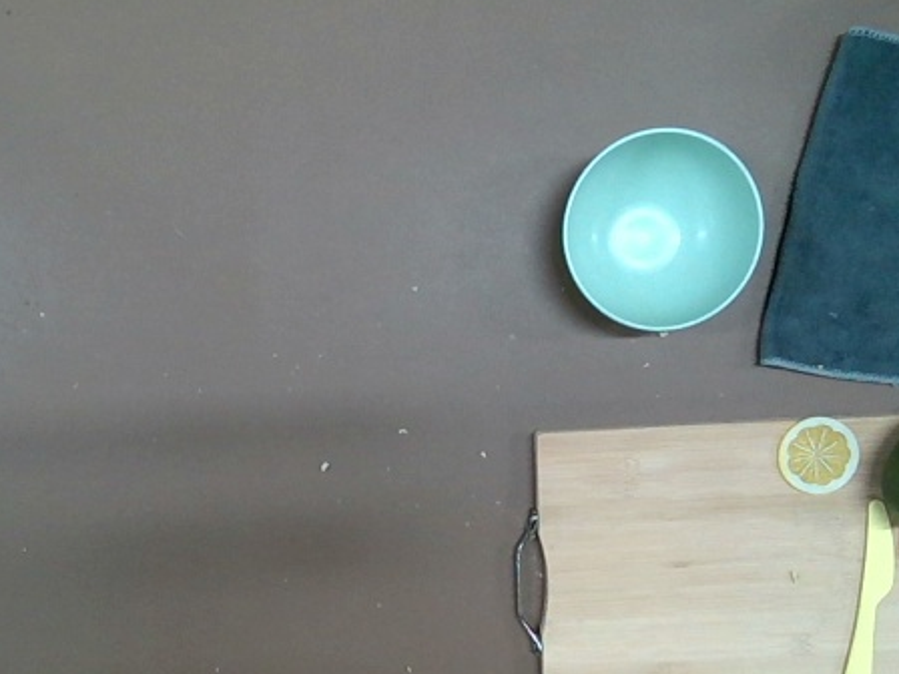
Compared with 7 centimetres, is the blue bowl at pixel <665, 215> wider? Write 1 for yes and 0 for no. 1
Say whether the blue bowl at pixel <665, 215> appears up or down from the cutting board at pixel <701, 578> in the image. up
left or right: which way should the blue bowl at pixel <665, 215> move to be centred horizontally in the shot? left
